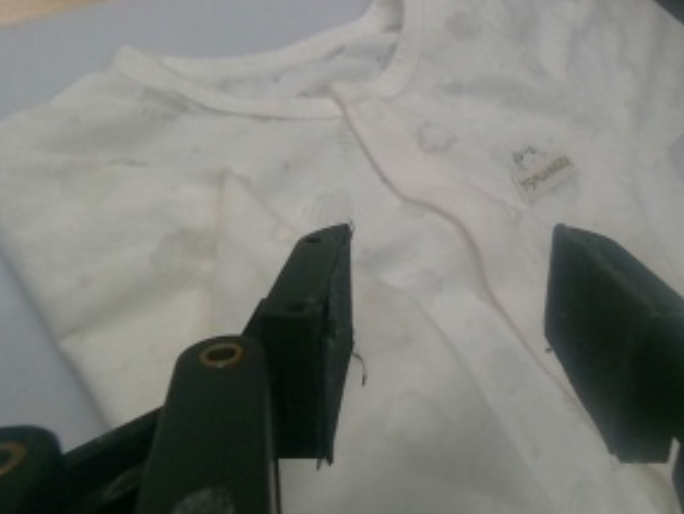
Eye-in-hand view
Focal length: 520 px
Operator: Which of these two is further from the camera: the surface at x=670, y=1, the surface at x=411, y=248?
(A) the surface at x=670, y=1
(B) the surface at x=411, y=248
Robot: A
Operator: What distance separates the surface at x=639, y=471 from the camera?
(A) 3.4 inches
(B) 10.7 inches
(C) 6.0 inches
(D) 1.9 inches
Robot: C
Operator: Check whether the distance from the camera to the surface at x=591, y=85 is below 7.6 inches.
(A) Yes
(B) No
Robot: B
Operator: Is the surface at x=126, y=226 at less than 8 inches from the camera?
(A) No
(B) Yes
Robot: B
